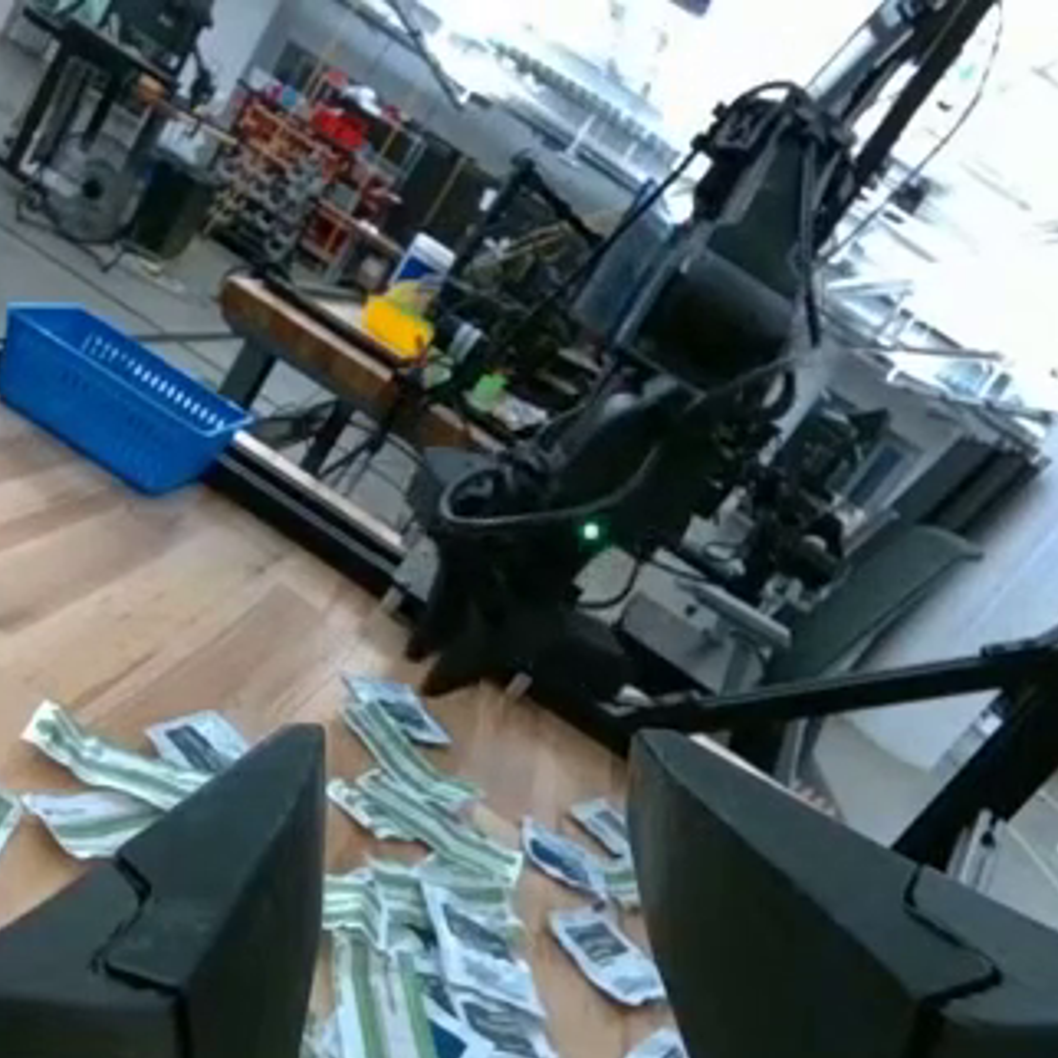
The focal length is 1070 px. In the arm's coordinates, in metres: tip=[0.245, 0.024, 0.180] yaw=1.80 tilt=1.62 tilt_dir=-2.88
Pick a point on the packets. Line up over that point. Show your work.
Packets: at (409, 888)
Where the gripper would land: below the image
Error right in the image ≈ 0.103 m
Error up in the image ≈ 0.293 m
Image right, in the arm's axes = (cos(yaw), sin(yaw)) = (cos(1.80), sin(1.80)) = (-0.227, 0.974)
Image up, in the arm's axes = (-sin(yaw), cos(yaw)) = (-0.974, -0.227)
Move = error right × image right + error up × image up = 0.103 × (-0.227, 0.974) + 0.293 × (-0.974, -0.227) = (-0.309, 0.034) m
Target = tip + move = (0.245, 0.024) + (-0.309, 0.034) = (-0.064, 0.058) m
Distance to move = √((-0.309)² + 0.034²) = 0.311 m
Lined up to begin with (within 0.02 m)? 0.311 ≥ 0.02, so no
